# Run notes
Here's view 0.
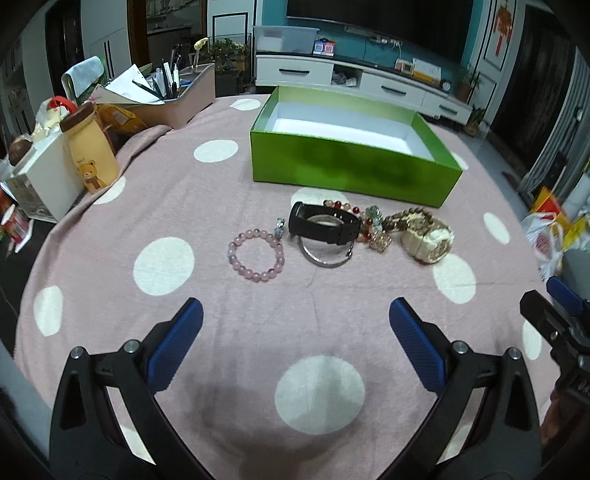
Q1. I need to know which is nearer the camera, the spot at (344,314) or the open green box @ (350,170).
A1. spot at (344,314)

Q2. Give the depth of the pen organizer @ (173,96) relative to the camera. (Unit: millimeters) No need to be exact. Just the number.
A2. 348

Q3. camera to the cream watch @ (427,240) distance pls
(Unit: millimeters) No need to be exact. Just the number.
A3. 210

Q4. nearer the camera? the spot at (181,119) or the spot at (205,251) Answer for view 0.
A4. spot at (205,251)

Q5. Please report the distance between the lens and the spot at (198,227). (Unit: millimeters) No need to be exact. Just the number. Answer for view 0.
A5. 237

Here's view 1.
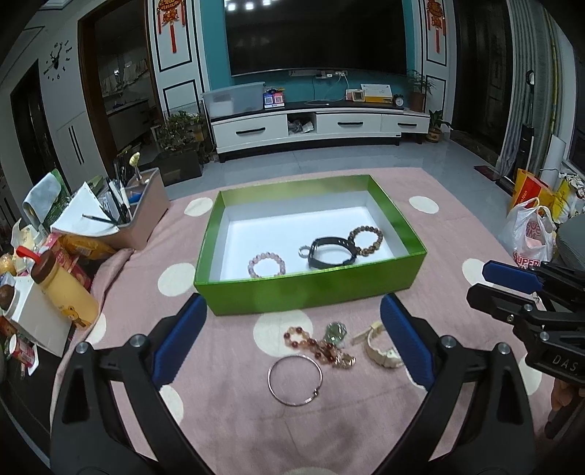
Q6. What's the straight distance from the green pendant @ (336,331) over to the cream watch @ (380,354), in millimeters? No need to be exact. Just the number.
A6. 59

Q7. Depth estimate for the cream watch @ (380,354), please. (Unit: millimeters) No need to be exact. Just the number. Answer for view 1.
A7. 198

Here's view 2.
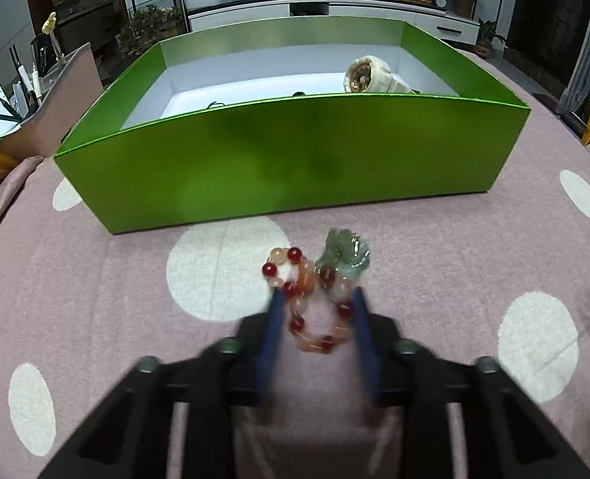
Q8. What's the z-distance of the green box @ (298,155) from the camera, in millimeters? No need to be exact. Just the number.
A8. 127

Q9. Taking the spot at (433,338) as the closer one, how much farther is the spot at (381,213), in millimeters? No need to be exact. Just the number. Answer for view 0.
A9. 191

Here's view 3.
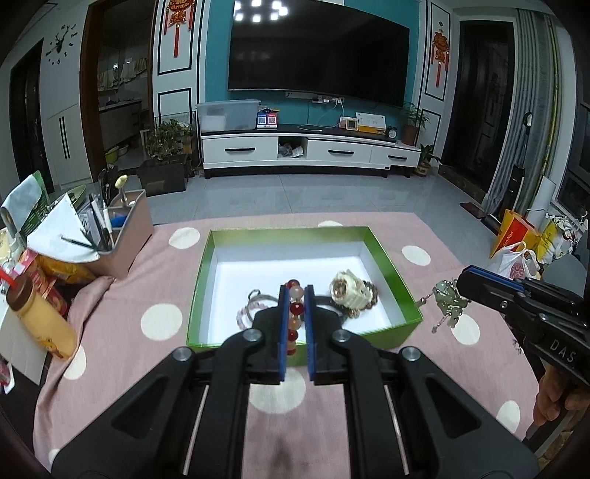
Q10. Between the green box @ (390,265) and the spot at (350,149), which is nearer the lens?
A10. green box @ (390,265)

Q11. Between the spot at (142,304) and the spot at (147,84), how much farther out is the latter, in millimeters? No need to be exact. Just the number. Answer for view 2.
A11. 71

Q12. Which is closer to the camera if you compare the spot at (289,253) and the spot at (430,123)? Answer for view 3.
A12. spot at (289,253)

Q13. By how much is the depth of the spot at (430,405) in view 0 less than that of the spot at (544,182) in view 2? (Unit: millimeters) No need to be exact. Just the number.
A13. 34

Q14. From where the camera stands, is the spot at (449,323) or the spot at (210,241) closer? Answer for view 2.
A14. spot at (449,323)

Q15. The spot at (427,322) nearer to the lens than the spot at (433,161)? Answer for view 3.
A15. Yep.

